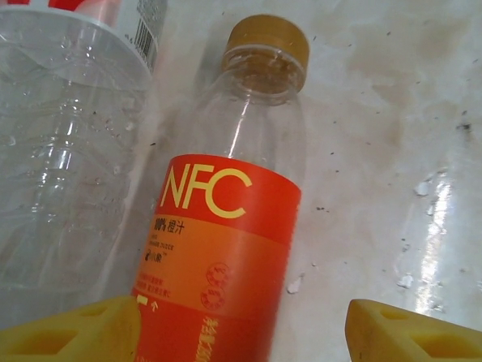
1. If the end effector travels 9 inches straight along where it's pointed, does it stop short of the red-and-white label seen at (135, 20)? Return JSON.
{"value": false}
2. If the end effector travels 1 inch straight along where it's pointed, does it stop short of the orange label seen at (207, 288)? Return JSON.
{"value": false}
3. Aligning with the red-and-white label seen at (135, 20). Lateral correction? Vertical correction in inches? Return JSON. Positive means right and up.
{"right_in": -1.9, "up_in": 3.2}
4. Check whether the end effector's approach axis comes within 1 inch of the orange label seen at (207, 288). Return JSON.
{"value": true}
